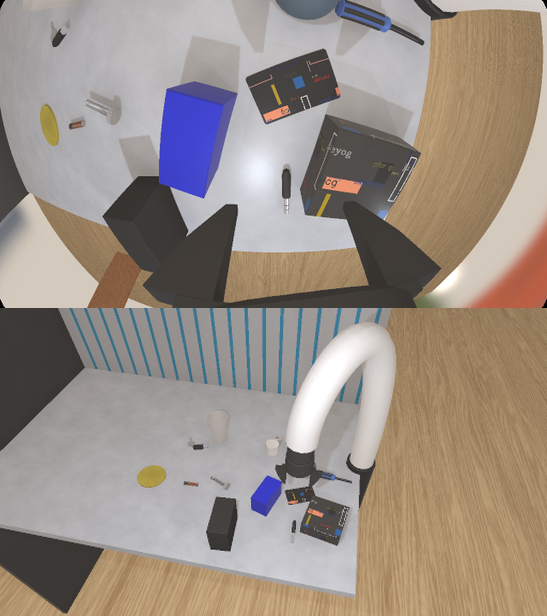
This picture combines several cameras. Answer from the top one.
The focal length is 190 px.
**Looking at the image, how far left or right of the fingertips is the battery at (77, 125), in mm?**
left by 309 millimetres

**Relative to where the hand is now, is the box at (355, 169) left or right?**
right

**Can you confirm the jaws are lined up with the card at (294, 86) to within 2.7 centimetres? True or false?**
false

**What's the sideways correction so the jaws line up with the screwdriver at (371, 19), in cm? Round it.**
right by 8 centimetres

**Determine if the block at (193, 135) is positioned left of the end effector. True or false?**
true

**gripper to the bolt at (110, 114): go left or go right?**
left

